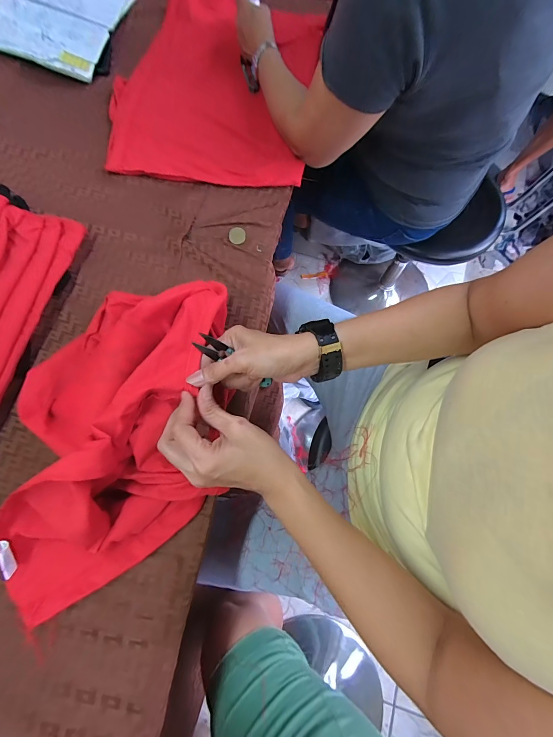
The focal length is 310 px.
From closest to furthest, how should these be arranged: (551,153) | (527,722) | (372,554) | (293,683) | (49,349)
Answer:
1. (527,722)
2. (372,554)
3. (49,349)
4. (293,683)
5. (551,153)

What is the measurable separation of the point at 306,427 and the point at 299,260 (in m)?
0.644

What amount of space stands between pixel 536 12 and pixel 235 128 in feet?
1.394

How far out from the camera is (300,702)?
1.521ft

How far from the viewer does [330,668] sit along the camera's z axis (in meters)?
0.805

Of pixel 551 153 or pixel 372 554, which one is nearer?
pixel 372 554

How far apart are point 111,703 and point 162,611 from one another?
0.085 m

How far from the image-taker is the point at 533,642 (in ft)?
0.627

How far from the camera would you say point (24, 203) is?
0.487 metres

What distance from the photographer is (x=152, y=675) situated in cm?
33.4

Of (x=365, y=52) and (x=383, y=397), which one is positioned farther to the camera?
(x=383, y=397)

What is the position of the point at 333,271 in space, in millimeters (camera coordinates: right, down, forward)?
(220, -385, 1194)

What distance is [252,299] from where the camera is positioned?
0.470 metres

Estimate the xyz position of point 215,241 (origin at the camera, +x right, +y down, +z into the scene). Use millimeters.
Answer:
(-99, -207, 494)

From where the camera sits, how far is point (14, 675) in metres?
0.334

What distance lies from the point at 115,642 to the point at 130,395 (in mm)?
258

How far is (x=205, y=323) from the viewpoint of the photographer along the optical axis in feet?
1.208

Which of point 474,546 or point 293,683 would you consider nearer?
point 474,546

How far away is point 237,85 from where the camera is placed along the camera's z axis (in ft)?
1.874

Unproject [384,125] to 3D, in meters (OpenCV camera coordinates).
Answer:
(0.167, -0.377, 0.464)

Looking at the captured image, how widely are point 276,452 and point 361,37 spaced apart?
1.462ft

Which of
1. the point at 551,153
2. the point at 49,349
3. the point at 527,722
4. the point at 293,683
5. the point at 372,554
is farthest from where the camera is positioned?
the point at 551,153

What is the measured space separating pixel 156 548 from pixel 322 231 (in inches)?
40.74
